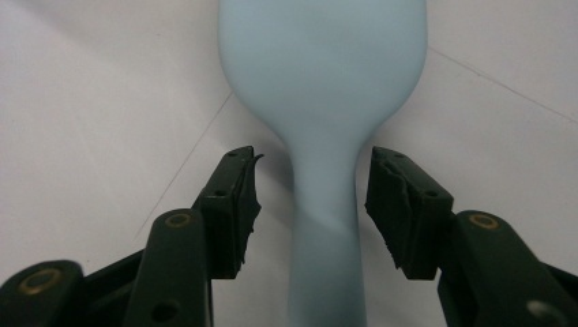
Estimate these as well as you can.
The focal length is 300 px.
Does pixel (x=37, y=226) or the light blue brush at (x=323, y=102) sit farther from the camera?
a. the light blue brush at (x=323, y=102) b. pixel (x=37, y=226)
b
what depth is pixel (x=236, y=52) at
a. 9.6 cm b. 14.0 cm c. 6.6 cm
a
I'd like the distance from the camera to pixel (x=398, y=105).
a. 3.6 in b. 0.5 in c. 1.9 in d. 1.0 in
a
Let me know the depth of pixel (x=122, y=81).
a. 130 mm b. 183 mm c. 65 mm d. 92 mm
a
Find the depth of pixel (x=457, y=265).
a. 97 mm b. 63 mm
b
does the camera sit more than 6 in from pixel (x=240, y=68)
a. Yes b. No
b
